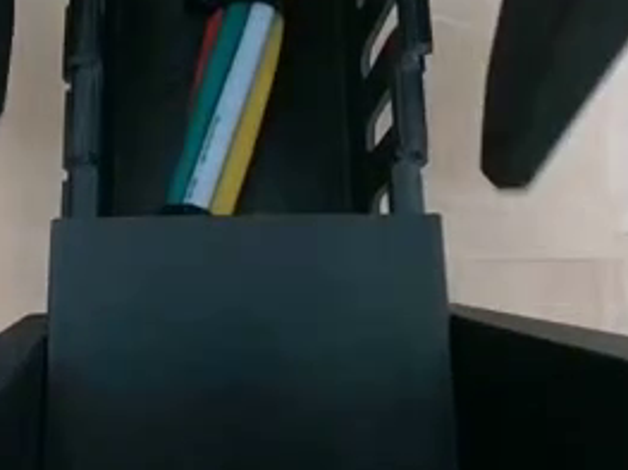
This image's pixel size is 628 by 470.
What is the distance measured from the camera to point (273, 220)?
0.10 meters

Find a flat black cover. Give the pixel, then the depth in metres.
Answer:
(249,413), 0.094 metres

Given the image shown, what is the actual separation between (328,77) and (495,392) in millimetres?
73

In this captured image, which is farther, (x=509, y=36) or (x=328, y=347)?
(x=509, y=36)

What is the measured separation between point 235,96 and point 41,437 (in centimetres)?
7.0

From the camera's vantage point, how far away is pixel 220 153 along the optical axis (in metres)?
0.13

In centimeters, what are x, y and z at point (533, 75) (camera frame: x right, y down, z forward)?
(2.9, -2.2, 11.2)

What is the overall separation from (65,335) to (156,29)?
0.07m

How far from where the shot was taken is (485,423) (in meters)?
0.10

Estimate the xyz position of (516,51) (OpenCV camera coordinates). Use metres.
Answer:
(0.028, -0.026, 0.117)

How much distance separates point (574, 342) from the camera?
8.5cm

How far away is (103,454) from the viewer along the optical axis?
0.09 m

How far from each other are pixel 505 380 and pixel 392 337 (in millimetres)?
13

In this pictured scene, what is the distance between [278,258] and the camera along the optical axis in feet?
0.32

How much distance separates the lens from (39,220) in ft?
0.47

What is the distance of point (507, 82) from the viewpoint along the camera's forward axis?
11.9 cm

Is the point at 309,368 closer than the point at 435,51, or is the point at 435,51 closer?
the point at 309,368

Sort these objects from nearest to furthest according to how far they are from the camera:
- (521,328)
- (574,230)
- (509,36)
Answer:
(521,328) < (509,36) < (574,230)
